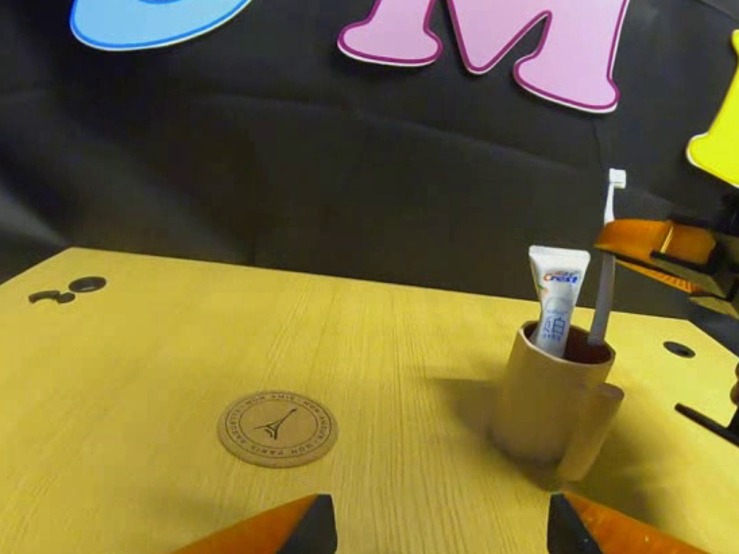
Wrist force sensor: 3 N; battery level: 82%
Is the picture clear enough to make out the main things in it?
Yes, it's a bit soft and grainy, but the main objects are easy to make out.
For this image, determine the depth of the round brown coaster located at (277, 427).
30.3 centimetres.
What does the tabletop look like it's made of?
It looks like wood or a wood-grain laminate.
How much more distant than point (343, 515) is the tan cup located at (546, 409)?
4.0 centimetres.
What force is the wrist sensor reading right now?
3 N
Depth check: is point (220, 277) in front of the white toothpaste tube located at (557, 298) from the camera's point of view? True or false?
False.
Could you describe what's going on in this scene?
A yellowish table holds a round brown coaster and a tan cup with a Crest toothpaste tube and a toothbrush in it. An orange and black gripper reaches in from the right towards the toothbrush, and two more orange tips show at the bottom edge. Behind the table is a dark backdrop with colourful cut-out letters, only partly in view.
